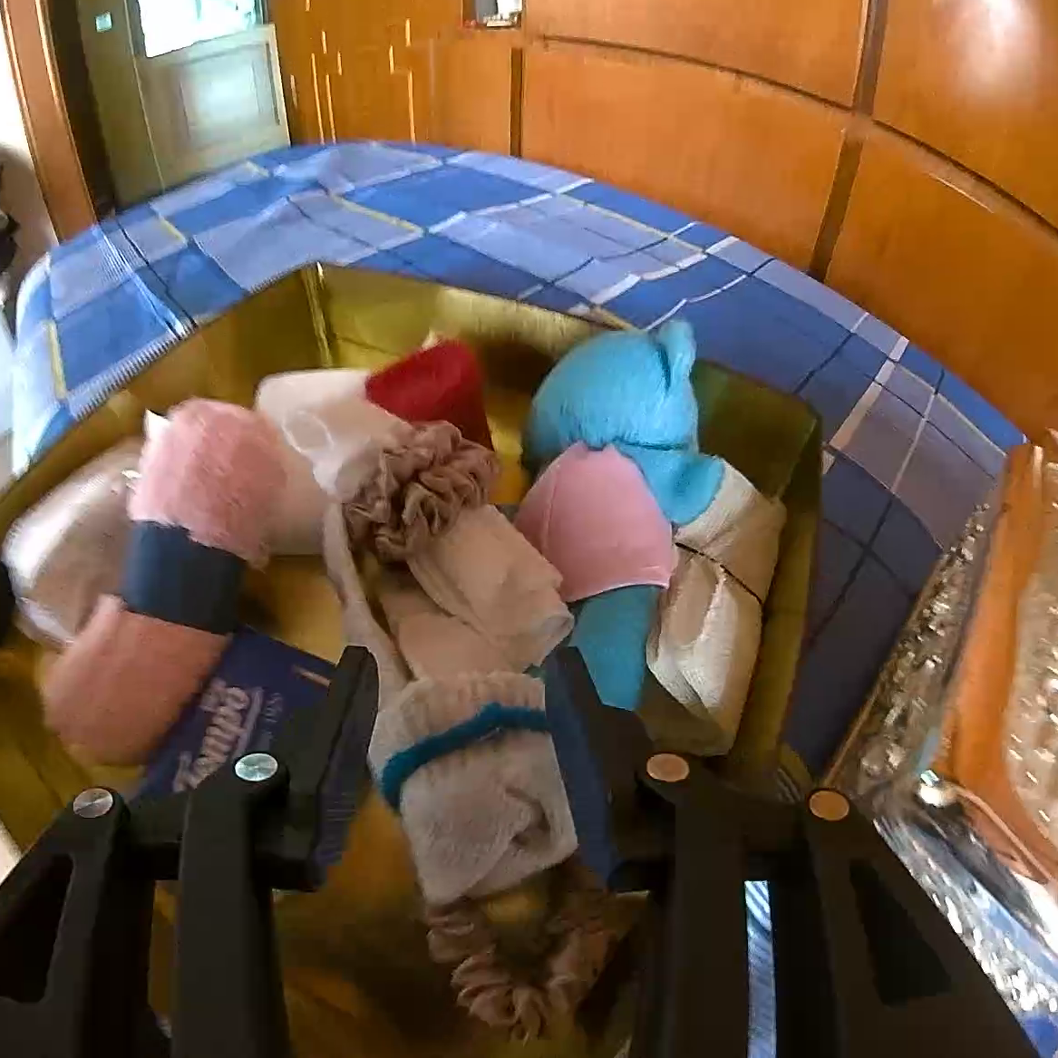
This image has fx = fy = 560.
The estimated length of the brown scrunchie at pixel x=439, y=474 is 5.0 centimetres.
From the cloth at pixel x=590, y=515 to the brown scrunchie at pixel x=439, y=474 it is 5.2 centimetres.
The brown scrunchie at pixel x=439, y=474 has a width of 3.0 centimetres.
